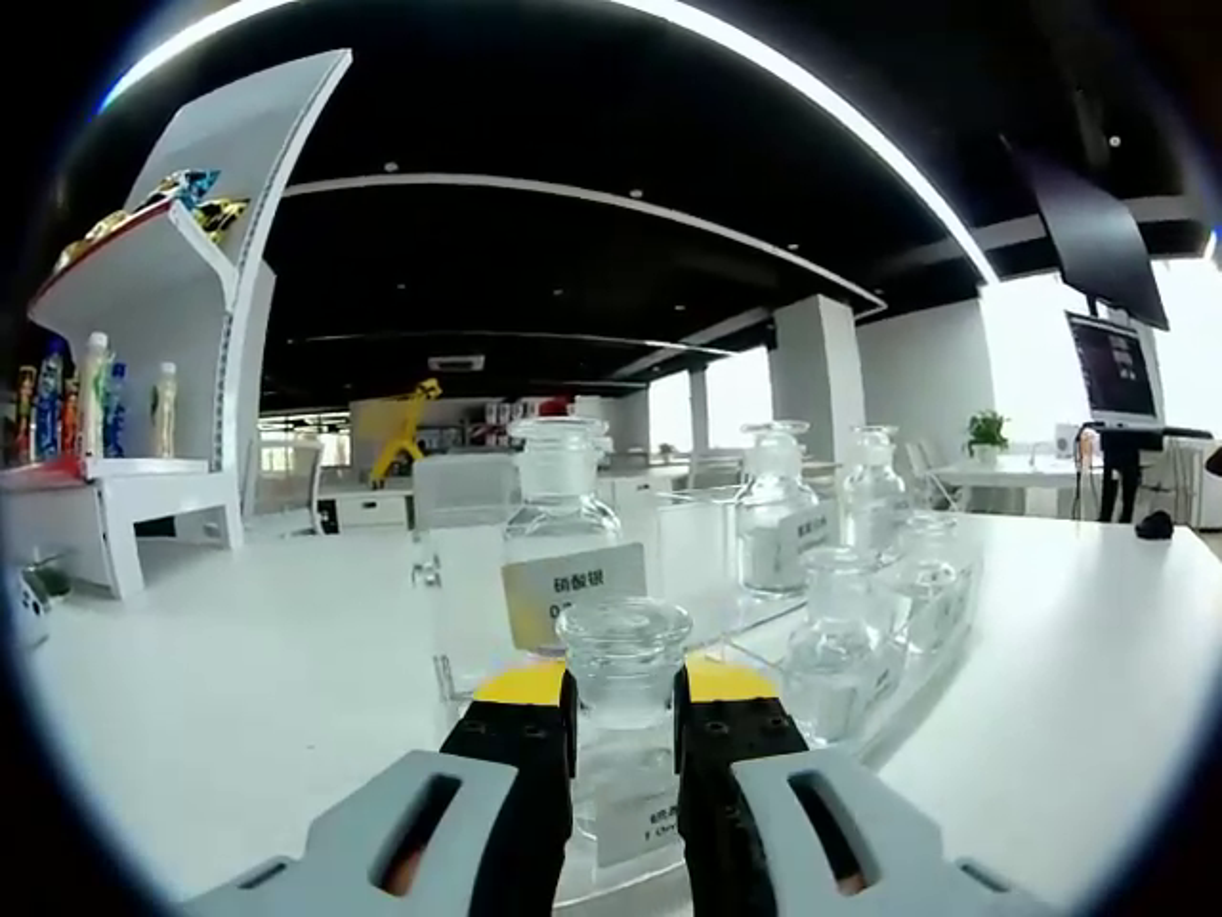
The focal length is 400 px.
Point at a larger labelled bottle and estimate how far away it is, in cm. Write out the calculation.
Position in the image: (566, 553)
Endpoints: (505, 535), (621, 535)
Apparent span = 621 − 505 = 116 px
Actual span ≈ 4.0 cm
Distance from the camera = focal length × actual span ÷ apparent span = 400 × 4.0 ÷ 116 = 13.8 cm
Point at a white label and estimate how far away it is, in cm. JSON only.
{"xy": [541, 587], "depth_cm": 12.4}
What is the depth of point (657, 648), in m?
0.092
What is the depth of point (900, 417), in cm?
412.4
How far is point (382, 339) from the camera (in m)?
4.199
